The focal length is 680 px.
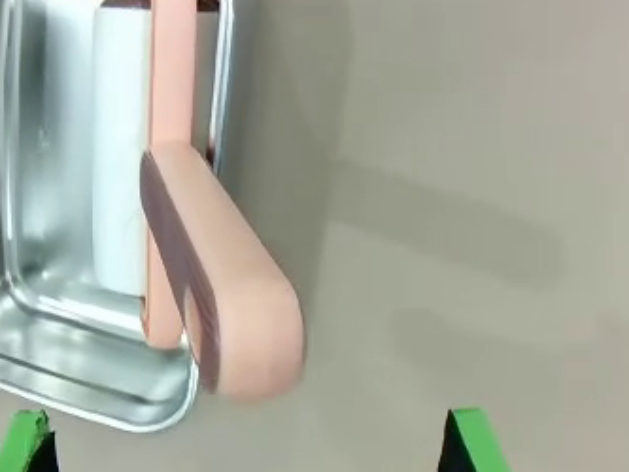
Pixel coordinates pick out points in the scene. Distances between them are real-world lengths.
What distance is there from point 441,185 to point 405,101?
34 mm

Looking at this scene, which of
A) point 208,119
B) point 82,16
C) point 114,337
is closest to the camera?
point 208,119

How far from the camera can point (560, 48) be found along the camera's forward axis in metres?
0.224

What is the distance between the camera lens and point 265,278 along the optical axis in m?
0.117

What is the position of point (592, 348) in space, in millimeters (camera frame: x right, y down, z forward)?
(110, 44, 254)

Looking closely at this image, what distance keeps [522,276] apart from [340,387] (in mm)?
89

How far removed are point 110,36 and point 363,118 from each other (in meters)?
0.094

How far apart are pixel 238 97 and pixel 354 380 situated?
124 mm

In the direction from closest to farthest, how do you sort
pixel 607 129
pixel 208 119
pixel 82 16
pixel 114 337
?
1. pixel 208 119
2. pixel 607 129
3. pixel 82 16
4. pixel 114 337

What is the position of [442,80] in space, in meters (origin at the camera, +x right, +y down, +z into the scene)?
(0.046, -0.055, 0.237)

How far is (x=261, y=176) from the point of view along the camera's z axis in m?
0.262

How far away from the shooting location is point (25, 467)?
0.108 metres

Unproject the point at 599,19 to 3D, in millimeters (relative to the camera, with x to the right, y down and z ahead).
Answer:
(100, -75, 217)

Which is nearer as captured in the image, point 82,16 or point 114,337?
point 82,16

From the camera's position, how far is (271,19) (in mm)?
243

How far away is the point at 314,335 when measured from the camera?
27.9cm

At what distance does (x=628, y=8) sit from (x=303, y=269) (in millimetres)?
158

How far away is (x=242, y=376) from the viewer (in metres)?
0.114

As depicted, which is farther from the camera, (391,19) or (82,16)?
(82,16)

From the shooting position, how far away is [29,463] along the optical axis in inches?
4.32

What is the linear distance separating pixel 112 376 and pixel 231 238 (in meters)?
0.162

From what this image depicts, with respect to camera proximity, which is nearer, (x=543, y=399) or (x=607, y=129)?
(x=607, y=129)

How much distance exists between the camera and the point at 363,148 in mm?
250
